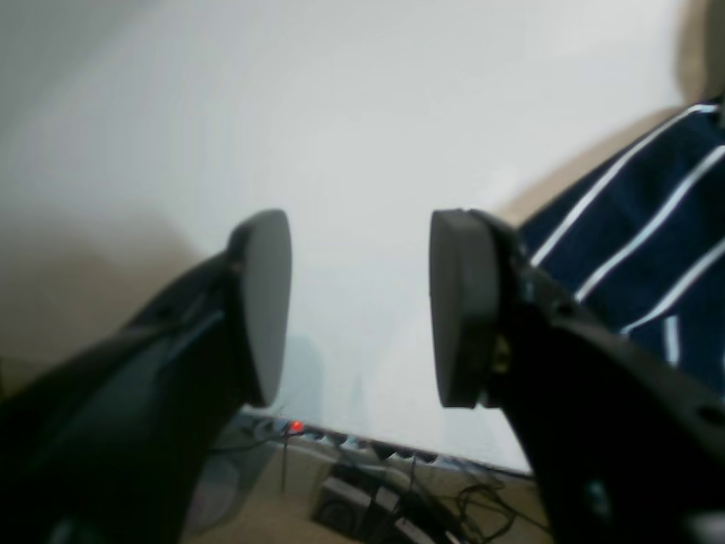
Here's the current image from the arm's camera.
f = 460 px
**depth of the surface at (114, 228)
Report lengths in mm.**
Approximately 223 mm.

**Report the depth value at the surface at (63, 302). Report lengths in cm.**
Approximately 21.8 cm.

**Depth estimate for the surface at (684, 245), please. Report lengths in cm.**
Approximately 19.2 cm.

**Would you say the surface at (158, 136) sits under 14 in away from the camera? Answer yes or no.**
Yes.

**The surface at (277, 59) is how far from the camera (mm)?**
Approximately 234 mm.

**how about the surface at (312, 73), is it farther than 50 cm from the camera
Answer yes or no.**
No.

